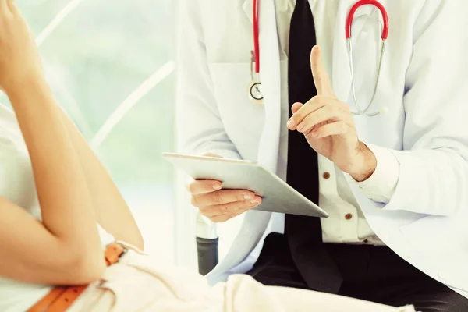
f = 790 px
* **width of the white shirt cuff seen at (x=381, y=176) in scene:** 73 millimeters
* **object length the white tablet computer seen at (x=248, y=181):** 258 millimeters
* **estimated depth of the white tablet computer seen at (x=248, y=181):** 1161 millimeters
